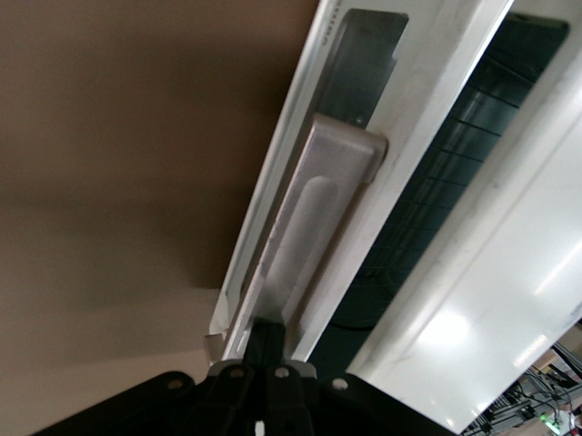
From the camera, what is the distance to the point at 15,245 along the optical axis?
26.6 centimetres

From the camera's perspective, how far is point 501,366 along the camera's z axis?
9.94 inches

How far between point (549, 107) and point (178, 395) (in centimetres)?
14.1

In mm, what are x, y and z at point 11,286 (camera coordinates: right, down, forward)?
(-232, 56, 284)

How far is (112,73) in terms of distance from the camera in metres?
0.229

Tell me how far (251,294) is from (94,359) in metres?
0.326

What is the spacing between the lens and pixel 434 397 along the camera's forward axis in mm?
227

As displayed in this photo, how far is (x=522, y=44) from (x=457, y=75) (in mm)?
75

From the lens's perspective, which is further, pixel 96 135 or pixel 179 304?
pixel 179 304

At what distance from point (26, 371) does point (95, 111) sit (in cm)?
27.8

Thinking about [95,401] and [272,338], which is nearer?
[272,338]

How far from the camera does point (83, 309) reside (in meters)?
0.327

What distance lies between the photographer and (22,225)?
0.260 metres

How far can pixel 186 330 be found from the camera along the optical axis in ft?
1.324

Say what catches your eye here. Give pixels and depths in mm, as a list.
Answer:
- oven door [427,101]: 118 mm
- long silvery bar handle [314,219]: 126 mm

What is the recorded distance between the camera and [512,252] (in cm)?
14.8

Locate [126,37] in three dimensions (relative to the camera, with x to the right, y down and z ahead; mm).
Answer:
(-107, -116, 221)

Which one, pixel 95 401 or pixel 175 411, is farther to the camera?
pixel 95 401
